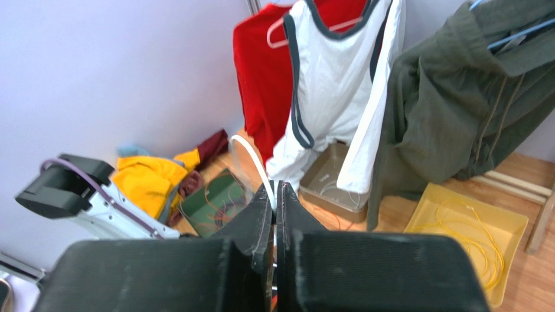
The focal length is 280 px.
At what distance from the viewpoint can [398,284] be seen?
3.1 cm

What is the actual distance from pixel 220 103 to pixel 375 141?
709 mm

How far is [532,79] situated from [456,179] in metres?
0.303

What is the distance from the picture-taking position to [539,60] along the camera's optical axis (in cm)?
42.1

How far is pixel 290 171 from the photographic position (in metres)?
0.759

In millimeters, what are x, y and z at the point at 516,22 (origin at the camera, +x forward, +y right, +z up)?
(424, 370, 202)

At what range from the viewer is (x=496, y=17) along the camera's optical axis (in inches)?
16.47

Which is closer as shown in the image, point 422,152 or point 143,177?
point 422,152

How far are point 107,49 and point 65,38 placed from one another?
0.092 metres

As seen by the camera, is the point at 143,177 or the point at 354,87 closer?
the point at 354,87

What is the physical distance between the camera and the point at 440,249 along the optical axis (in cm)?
3.3

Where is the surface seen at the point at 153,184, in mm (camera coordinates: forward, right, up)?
(784, -338, -84)

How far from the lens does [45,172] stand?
1.473 ft

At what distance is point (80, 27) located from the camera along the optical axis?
676mm

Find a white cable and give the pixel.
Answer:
(261, 169)

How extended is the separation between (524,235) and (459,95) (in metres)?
0.360

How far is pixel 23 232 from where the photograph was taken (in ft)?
2.396
